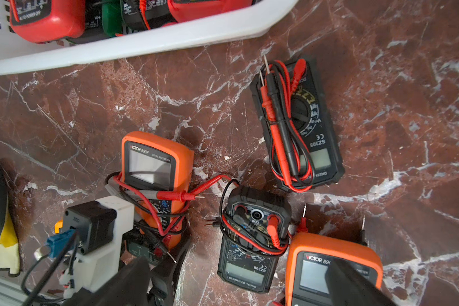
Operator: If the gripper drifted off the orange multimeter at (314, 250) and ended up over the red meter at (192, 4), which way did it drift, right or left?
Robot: left
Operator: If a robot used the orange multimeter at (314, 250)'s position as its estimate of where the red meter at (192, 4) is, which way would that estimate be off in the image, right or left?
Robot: right
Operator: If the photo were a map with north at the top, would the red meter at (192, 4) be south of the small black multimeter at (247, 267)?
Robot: no
